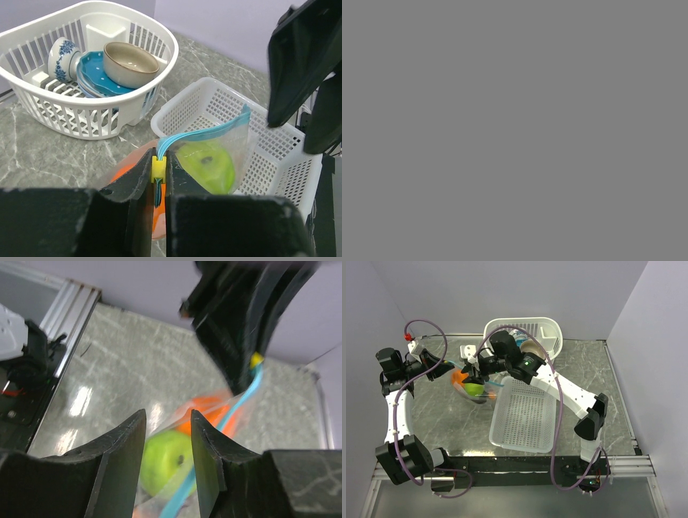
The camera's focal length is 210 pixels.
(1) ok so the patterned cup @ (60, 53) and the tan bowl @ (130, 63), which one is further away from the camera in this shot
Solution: The tan bowl is further away.
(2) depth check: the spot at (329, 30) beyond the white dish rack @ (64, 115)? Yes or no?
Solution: No.
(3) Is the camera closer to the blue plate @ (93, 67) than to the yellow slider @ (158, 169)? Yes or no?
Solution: No.
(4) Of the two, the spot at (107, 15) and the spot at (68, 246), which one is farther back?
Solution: It's the spot at (107, 15).
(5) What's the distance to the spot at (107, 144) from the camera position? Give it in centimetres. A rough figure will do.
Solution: Somewhere near 50 centimeters.
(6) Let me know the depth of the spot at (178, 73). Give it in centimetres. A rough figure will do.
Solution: Around 73 centimeters.
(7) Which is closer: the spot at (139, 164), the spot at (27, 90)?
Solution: The spot at (139, 164) is nearer.
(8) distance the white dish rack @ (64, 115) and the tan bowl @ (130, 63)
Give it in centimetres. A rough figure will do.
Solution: It comes to 26 centimeters.
